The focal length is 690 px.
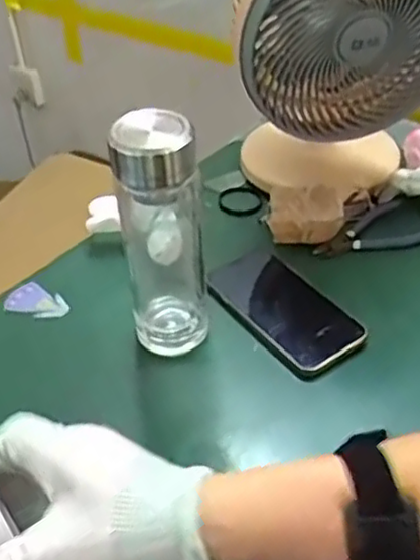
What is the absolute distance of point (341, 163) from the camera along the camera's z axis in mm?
770

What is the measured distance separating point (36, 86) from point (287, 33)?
1.07m

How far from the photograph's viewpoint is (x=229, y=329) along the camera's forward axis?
0.63 m

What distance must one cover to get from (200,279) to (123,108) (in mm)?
919

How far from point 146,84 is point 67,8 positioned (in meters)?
0.23

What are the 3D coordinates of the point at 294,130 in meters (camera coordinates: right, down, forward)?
(0.082, -0.144, 0.664)

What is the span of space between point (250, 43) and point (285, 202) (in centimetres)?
17.4

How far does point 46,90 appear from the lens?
1.56 meters

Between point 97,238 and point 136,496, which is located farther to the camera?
point 97,238

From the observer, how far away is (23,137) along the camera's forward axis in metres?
1.72

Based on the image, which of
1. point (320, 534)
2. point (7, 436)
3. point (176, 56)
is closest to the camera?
point (320, 534)

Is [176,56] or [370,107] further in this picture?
[176,56]

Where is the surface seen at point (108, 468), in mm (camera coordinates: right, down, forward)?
(-51, 94, 350)

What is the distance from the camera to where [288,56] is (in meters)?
0.63

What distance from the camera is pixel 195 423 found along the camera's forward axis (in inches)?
24.51

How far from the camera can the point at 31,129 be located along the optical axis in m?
1.64

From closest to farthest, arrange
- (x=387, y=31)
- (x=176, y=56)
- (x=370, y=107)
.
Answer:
(x=387, y=31) < (x=370, y=107) < (x=176, y=56)

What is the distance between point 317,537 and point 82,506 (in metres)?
0.11

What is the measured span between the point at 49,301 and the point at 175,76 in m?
0.73

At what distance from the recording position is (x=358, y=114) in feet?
2.18

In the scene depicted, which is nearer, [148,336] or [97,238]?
[148,336]

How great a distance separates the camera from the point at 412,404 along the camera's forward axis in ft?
2.02

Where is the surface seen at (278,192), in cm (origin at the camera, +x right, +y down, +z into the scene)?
(7.1, -9.0, 71.8)
